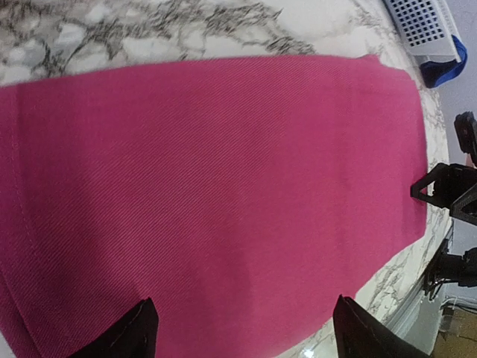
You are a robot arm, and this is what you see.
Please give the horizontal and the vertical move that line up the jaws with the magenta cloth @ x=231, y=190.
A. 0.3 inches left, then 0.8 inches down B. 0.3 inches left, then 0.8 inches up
B.

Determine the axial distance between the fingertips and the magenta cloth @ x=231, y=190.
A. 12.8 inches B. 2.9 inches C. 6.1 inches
B.

